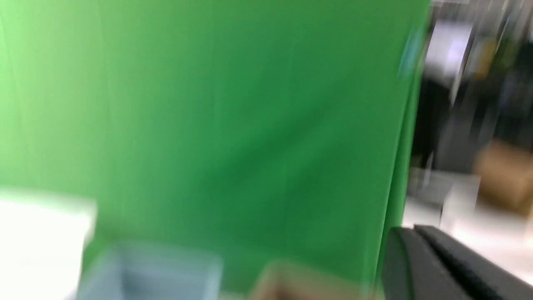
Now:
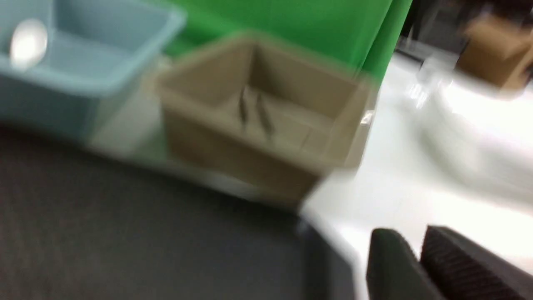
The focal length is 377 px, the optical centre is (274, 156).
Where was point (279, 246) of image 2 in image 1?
out of view
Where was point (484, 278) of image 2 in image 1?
on the gripper
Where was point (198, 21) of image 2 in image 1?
[235, 259]
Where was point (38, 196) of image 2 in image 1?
out of view
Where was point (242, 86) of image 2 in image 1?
out of view
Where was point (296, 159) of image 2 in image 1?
out of view
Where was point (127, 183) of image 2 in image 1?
out of view
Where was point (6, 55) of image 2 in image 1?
out of view
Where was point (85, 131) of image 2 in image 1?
out of view
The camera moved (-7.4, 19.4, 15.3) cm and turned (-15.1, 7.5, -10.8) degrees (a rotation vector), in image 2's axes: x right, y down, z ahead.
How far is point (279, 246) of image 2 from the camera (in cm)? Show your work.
In image 1: out of view, so can't triangulate
Depth ≈ 33.6 cm
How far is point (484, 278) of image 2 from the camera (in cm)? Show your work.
In image 1: it moves with the camera, so can't triangulate
Depth ≈ 8.4 cm
